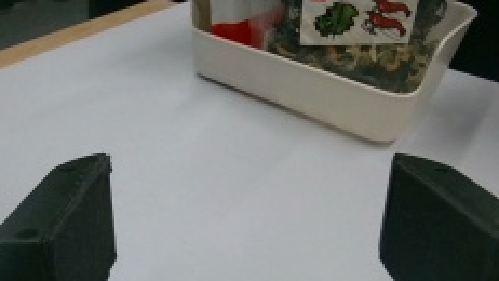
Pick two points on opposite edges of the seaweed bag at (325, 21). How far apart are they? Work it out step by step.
Physical size ≈ 19.2 cm
Endpoints: (210, 21), (437, 21)
Size in pixels = 437 - 210 = 227 px
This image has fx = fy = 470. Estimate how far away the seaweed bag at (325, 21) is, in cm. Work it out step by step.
Depth = focal length · physical size / size in pixels = 470 · 19.2 / 227 = 39.8 cm
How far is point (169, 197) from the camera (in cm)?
32.7
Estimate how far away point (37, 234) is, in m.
0.076
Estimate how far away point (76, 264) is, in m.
0.084
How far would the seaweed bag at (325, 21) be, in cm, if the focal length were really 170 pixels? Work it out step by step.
Depth = focal length · physical size / size in pixels = 170 · 19.2 / 227 = 14.4 cm
